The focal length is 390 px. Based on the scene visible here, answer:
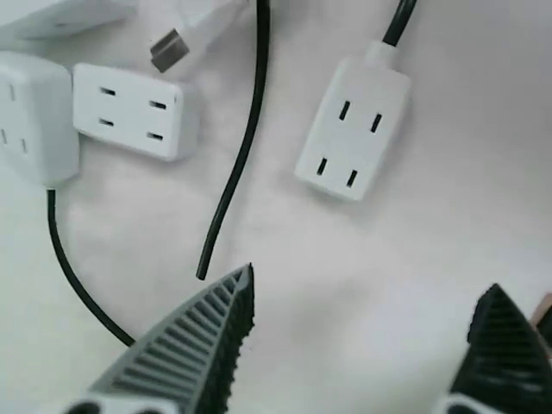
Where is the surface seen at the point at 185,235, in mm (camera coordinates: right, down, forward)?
(-44, 13, 189)

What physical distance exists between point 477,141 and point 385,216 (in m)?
0.046

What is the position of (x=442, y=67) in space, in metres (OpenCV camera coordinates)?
(0.063, -0.053, 0.147)

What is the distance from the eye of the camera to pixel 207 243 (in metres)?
0.178

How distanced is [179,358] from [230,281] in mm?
30

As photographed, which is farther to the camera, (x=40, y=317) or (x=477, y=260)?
(x=40, y=317)

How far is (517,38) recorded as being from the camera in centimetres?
14.0

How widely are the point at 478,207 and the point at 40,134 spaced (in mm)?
184

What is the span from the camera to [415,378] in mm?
188

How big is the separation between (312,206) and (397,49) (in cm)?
7.1

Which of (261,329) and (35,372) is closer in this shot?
(261,329)

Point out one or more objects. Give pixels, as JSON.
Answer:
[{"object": "black cable", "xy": [226, 194]}]

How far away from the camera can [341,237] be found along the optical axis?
0.572ft

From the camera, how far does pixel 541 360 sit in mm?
84

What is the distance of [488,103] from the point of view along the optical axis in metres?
0.147

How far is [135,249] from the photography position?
0.645ft

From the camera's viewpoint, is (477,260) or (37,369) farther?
(37,369)

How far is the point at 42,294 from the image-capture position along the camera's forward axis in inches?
8.53
